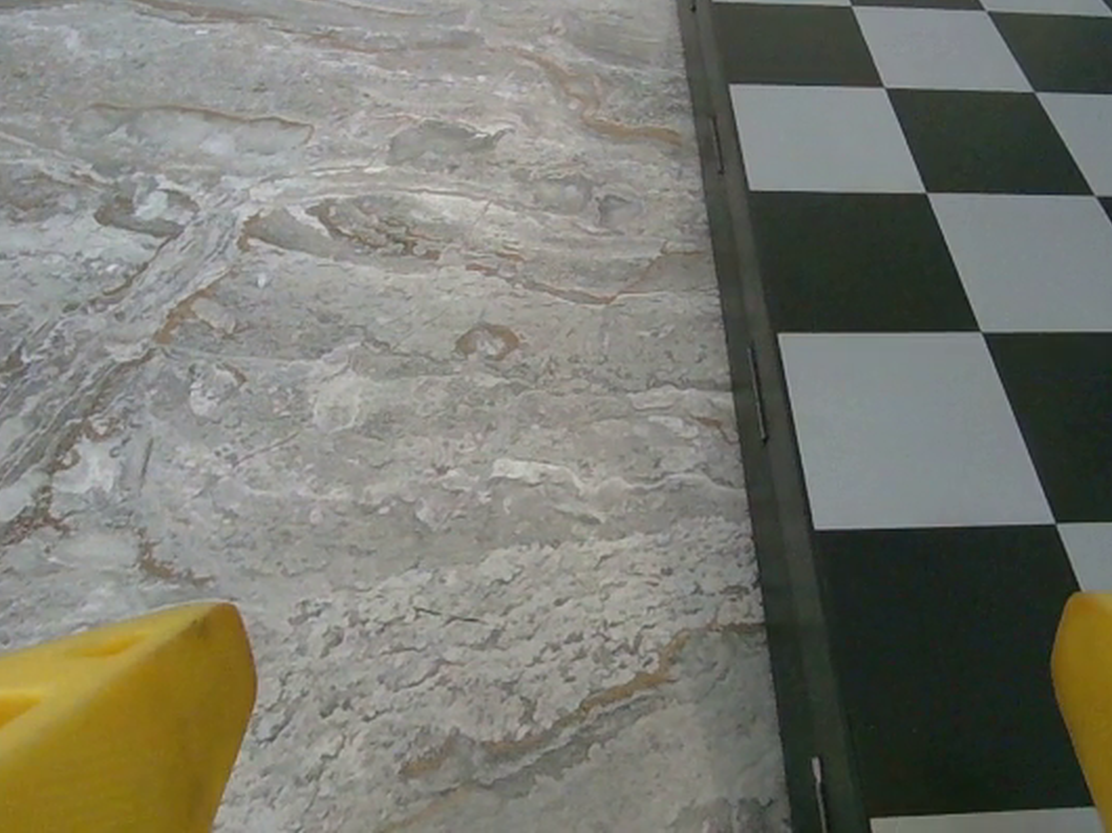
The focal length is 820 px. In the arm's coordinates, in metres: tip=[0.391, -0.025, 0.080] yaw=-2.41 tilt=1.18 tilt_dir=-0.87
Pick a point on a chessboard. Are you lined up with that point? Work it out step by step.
Chessboard: pixel (980, 204)
Spot straight below the gripper: (634, 781)
Offset right in the picture ≈ 0.076 m
Offset up in the picture ≈ 0.104 m
Picture right, in the arm's axes = (cos(yaw), sin(yaw)) = (cos(-2.41), sin(-2.41)) = (-0.744, -0.668)
Picture up, in the arm's axes = (-sin(yaw), cos(yaw)) = (0.668, -0.744)
Move = offset right × picture right + offset up × picture up = 0.076 × (-0.744, -0.668) + 0.104 × (0.668, -0.744) = (0.013, -0.128) m
Target = tip + move = (0.391, -0.025) + (0.013, -0.128) = (0.404, -0.153) m
Distance to move = √(0.013² + (-0.128)²) = 0.129 m
Lined up (within 0.02 m)? 0.129 ≥ 0.02, so no
